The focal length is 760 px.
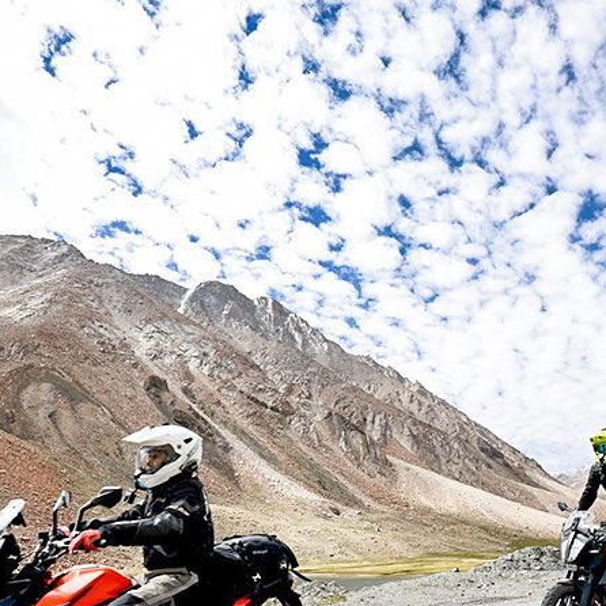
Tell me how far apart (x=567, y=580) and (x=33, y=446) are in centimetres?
8363

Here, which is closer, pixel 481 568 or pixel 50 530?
pixel 50 530

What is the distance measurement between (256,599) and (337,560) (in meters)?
64.4

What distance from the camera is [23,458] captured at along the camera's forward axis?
78.8 metres

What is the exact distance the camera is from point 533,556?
29.0 metres

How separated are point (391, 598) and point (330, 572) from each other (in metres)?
33.6

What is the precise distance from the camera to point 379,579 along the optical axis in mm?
40736

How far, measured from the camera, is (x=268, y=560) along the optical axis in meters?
6.84

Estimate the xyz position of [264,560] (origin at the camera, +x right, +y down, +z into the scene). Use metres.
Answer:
(-0.26, 2.10, 6.80)

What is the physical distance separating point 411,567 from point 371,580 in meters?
18.5

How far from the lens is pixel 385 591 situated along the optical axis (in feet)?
77.7

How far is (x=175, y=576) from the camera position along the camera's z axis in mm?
6168

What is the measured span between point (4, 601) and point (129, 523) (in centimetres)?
85

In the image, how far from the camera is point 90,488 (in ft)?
280

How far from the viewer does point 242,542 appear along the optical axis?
6912 mm

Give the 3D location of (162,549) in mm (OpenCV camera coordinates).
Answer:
(-981, 1791, 6163)

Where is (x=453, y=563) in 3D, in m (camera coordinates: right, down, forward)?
(11.30, 18.58, 57.26)

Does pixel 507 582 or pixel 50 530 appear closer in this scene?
pixel 50 530

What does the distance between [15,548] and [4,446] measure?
259 feet

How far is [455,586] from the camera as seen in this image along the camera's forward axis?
23.8 metres
